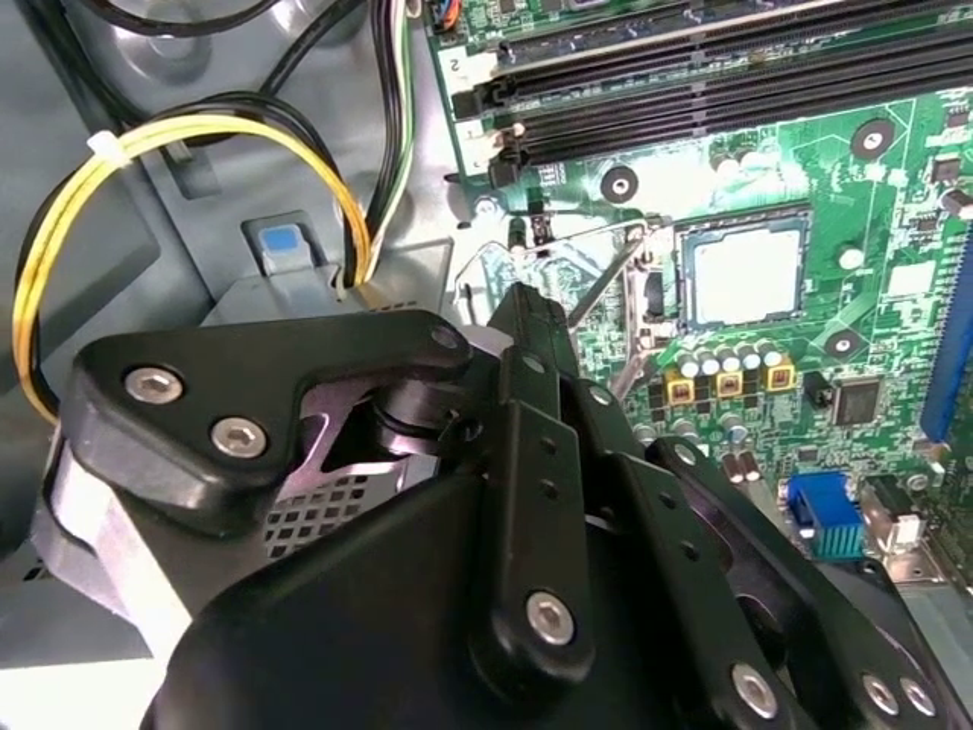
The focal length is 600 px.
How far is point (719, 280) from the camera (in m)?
0.201
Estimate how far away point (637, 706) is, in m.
0.066
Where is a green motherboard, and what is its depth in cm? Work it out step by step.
Pixel: (782, 311)
Endpoints: (456, 285), (961, 285)
Size in pixels = 961 − 456 = 505 px
Physical size ≈ 17.5 cm
Distance from the camera = focal length × physical size / size in pixels = 600 × 17.5 / 505 = 20.8 cm
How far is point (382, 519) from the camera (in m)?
0.074
